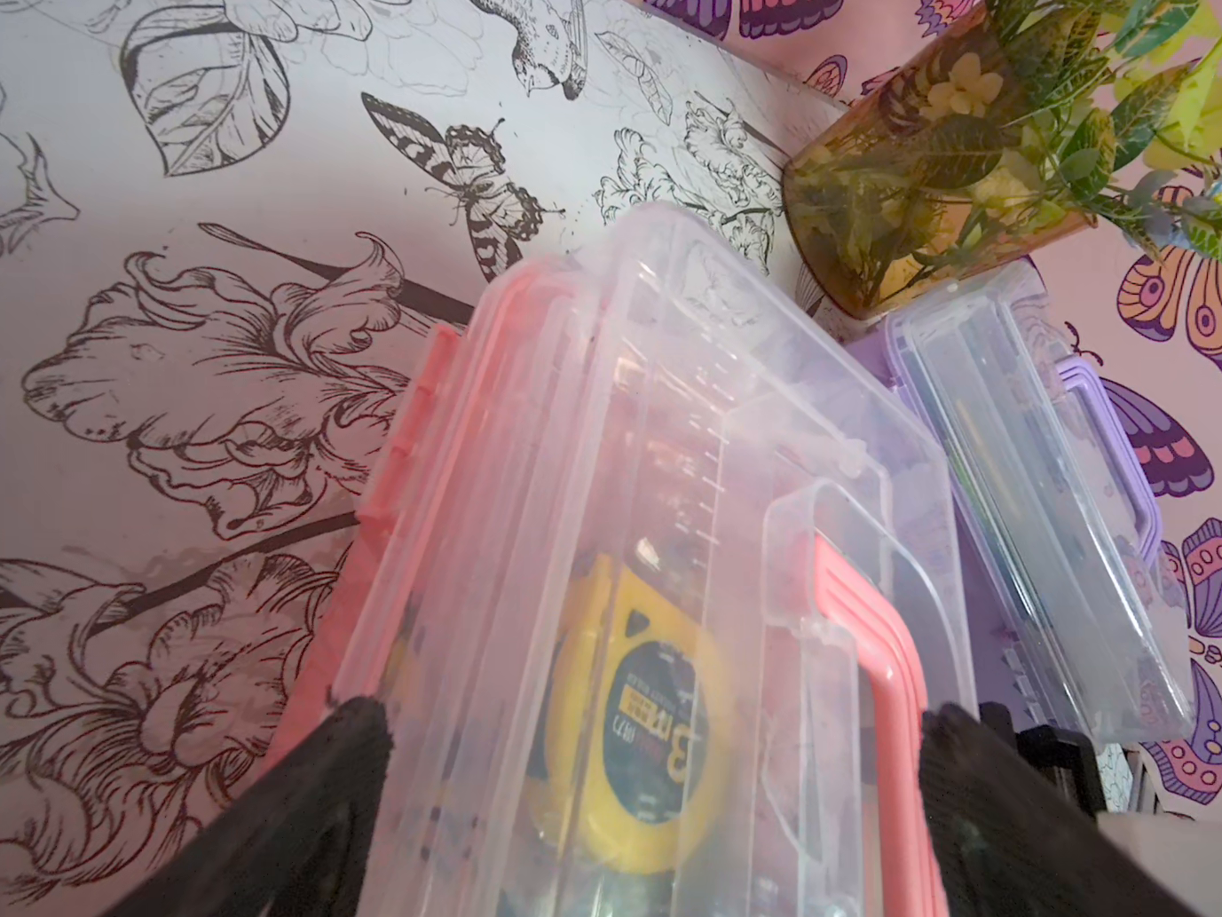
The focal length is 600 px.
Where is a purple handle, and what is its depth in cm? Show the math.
Position in the image: (1080, 376)
Edge pixels: (1071, 358), (1159, 551)
Size in the image = √((1159 - 1071)² + (551 - 358)²) = 212 px
Real size ≈ 12.4 cm
Depth = focal length · real size / size in the image = 600 · 12.4 / 212 = 35.1 cm
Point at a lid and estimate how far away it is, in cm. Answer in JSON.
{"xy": [1051, 487], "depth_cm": 32.9}
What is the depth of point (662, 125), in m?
0.382
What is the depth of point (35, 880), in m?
0.124
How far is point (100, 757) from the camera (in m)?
0.136
